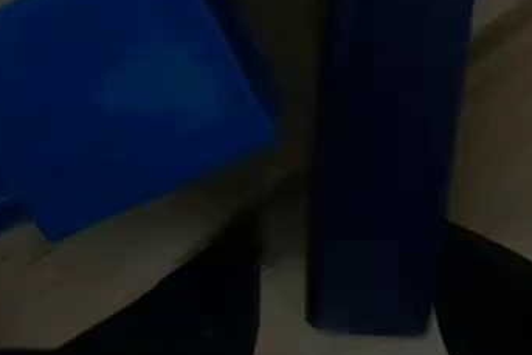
how much to move the arm left or right and up or down so it lines up with the blue brick
In cm, please.
Answer: left 3.6 cm; up 4.1 cm
Depth of the blue brick from the viewer? In cm, please.
Answer: approx. 6.4 cm
